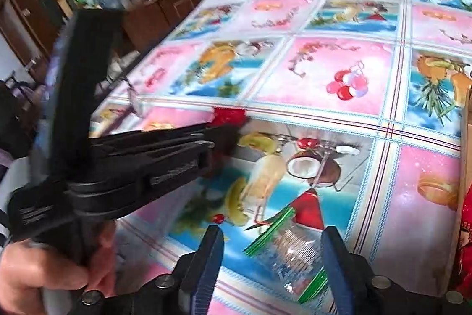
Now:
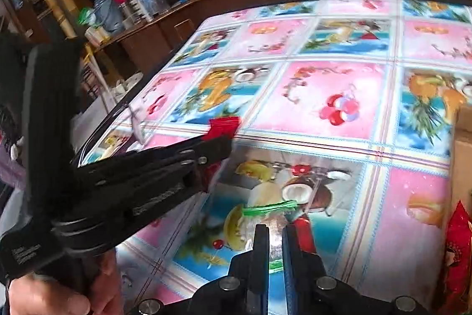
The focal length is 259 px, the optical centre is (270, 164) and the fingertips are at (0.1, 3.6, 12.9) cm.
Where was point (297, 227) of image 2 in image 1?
[304, 202]
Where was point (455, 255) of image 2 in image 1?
[470, 235]
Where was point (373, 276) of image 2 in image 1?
[384, 254]
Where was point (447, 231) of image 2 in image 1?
[461, 210]
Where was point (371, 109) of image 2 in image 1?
[379, 86]
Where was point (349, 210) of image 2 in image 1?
[359, 185]
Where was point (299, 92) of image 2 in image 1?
[305, 66]
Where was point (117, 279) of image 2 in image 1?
[113, 253]
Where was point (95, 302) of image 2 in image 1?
[92, 274]
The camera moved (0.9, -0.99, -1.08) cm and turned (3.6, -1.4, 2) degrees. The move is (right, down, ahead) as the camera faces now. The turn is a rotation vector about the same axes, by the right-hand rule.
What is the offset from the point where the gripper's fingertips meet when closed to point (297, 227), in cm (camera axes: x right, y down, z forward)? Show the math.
Match in image 1: (304, 202)
Lens distortion: small
Corrected for the turn = (304, 202) rotated by (-3.6, 1.4, -2) degrees = (312, 218)
Shift in x = 312 − 297 = 15 px
Pixels from centre = 312 − 270 = 42 px
Depth = (focal length × move right − pixels from centre × move ahead) ÷ shift = (259 × 0.9 − 42 × (-1.08)) ÷ 15 = (233.1 − (-45.36)) ÷ 15 = 278.46 ÷ 15 = 18.6 cm
Right of the camera = (x − centre x) × depth ÷ focal length = (297 − 270) × 18.6 ÷ 259 = 1.9 cm
Down from the camera = (y − centre y) × depth ÷ focal length = (227 − 164) × 18.6 ÷ 259 = 4.5 cm
Offset = (right, down, depth) − fingertips = (1.9, 4.5, 18.6) − (0.1, 3.6, 12.9) = (1.8, 0.9, 5.7) cm
If I closed now, would that point be between the fingertips? no
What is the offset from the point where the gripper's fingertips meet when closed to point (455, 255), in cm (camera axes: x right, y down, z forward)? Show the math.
Match in image 1: (470, 235)
Lens distortion: too large to triangulate
Estimated depth ≈ 11.0 cm
Right of the camera ≈ 10.3 cm
Down from the camera ≈ 5.1 cm
Offset = (right, down, depth) − fingertips = (10.3, 5.1, 11.0) − (0.1, 3.6, 12.9) = (10.2, 1.5, -1.9) cm
If I closed now, would that point be between the fingertips? no
